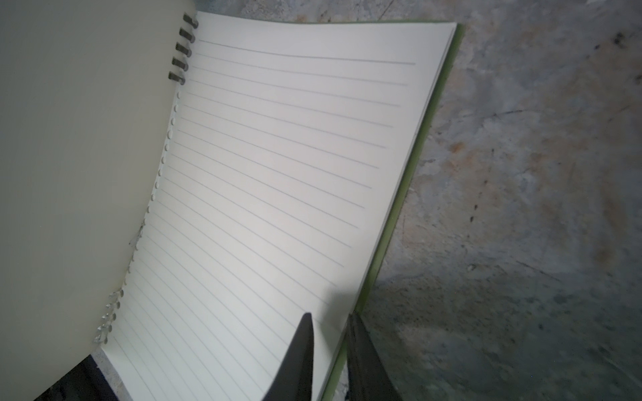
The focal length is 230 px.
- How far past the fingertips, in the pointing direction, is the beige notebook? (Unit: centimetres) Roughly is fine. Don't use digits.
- Six centimetres
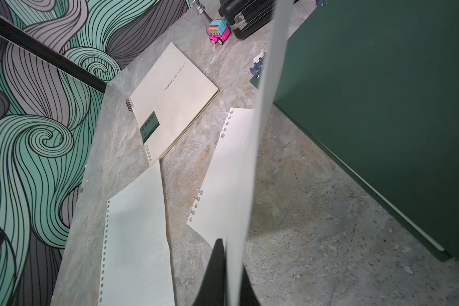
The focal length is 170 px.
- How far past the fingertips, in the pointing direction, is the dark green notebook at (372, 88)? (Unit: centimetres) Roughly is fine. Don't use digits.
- Thirteen centimetres
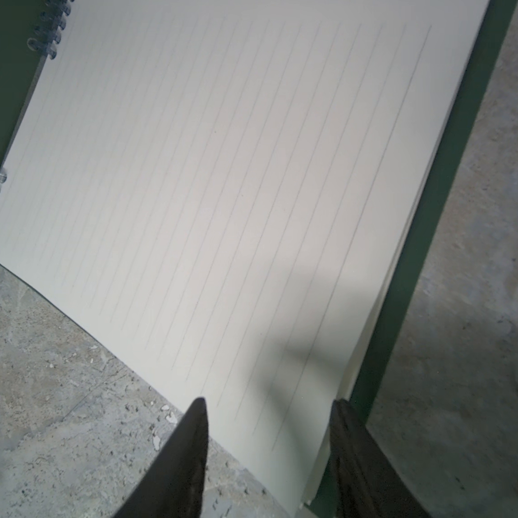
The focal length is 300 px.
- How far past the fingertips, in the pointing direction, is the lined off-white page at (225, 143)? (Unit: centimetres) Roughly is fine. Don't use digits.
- Nine centimetres
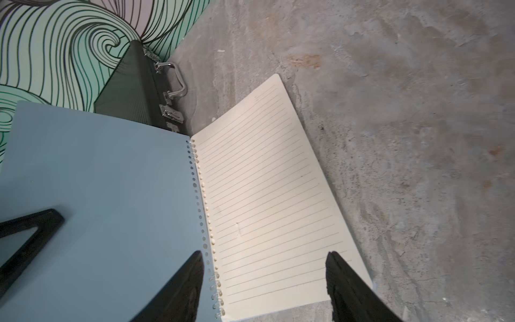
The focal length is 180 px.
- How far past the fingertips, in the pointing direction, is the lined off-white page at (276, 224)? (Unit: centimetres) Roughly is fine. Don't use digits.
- Ten centimetres
